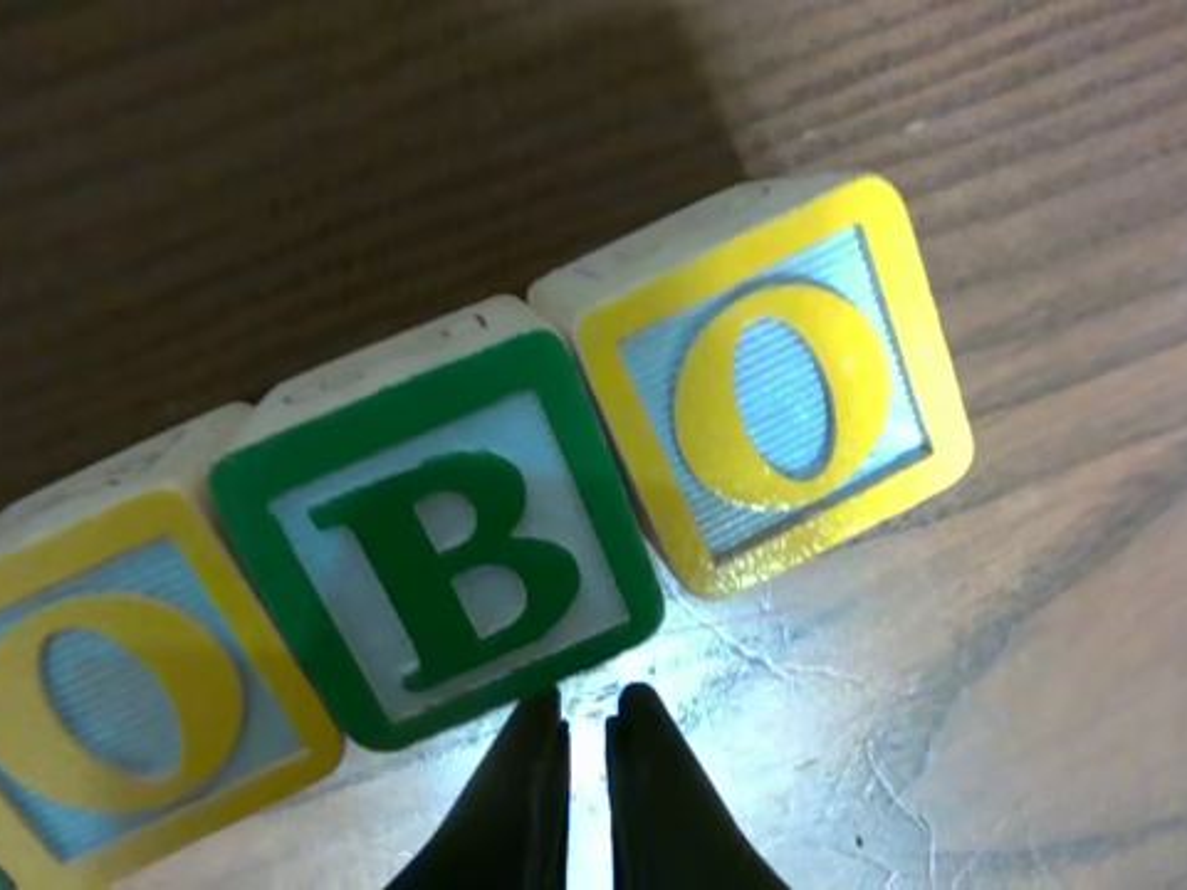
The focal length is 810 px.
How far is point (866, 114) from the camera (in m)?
0.094
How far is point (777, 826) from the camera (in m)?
0.120
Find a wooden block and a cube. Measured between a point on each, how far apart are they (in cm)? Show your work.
Wooden block: at (750, 317), depth ≈ 6.6 cm
Cube: at (72, 678), depth ≈ 6.3 cm
Gap across the image ≈ 6.2 cm
Depth gap = 6.6 - 6.3 = 0.3 cm
Straight-line distance = √(gap across the image² + depth gap²) = √(6.2² + 0.3²) = 6.2 cm
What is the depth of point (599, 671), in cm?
10.7
